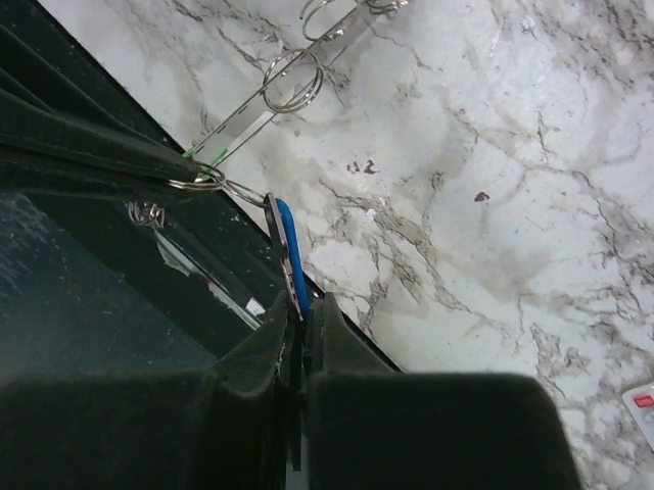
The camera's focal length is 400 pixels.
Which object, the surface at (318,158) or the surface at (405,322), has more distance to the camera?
The surface at (405,322)
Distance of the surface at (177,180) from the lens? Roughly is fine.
Approx. 118 millimetres
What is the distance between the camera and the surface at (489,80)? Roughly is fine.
Approx. 239 millimetres
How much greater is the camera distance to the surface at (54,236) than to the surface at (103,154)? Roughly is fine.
Approx. 225 millimetres
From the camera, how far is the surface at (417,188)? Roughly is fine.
Approx. 276 millimetres
